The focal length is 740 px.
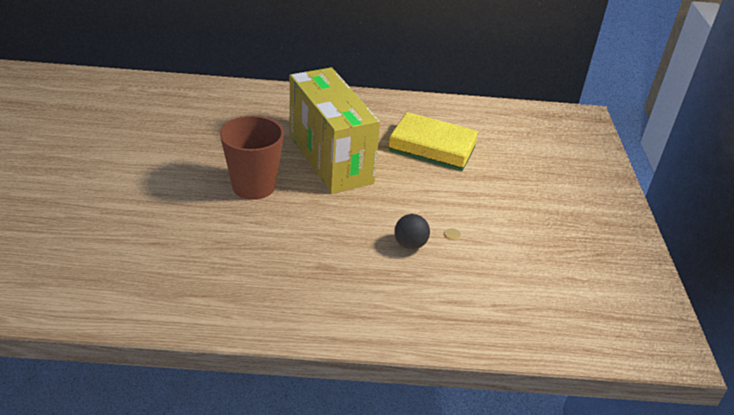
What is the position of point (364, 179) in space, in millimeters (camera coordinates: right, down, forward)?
(-3, -34, 895)

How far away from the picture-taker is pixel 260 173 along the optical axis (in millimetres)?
838

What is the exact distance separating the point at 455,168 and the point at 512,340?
0.283 m

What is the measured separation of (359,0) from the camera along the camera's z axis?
1.168 metres

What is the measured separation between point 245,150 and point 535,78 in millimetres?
624

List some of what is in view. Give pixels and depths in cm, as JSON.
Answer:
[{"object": "sponge", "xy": [433, 141], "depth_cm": 94.4}, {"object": "cup", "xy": [253, 163], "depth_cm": 82.4}, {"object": "ball", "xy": [412, 232], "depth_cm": 79.1}, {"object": "box", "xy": [333, 130], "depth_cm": 82.9}]

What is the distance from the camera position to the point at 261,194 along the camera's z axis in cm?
86.4

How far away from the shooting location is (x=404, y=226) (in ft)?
2.607

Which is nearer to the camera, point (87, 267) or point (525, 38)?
point (87, 267)

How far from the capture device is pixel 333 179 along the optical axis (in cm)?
87.2

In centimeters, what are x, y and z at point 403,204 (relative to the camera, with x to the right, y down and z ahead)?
(4.4, -0.4, 88.0)

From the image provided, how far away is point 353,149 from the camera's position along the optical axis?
857mm

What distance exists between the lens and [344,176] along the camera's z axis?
87.7 cm

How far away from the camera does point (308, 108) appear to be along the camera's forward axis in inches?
34.88

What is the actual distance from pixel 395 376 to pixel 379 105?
46.7 cm

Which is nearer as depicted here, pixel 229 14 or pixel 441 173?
pixel 441 173

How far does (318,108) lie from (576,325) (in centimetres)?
37.5

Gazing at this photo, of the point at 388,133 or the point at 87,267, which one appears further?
the point at 388,133
